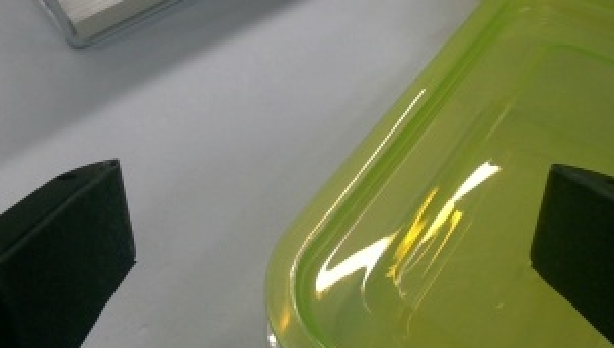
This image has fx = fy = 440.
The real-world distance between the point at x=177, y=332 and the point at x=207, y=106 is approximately 9.7 centimetres.
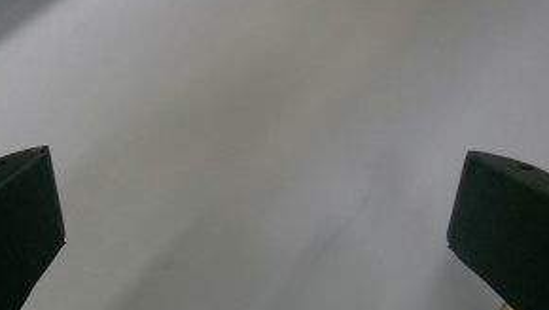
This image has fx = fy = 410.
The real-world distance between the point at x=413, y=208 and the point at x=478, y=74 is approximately 5.8 centimetres.
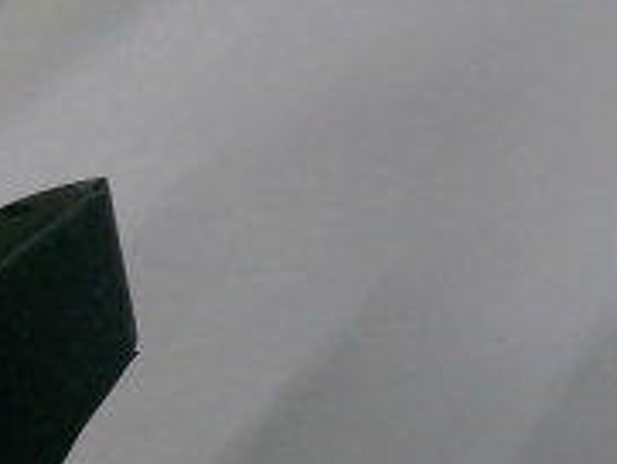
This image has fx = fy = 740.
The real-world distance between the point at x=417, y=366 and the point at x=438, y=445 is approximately 1.4 centimetres.
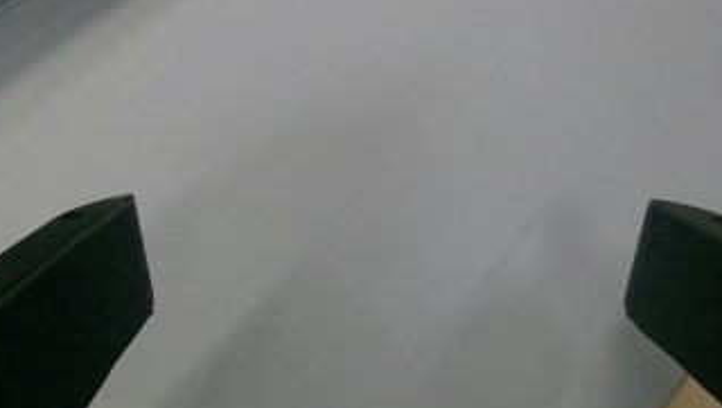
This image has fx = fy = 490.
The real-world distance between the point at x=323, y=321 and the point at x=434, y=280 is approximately 2.9 centimetres.
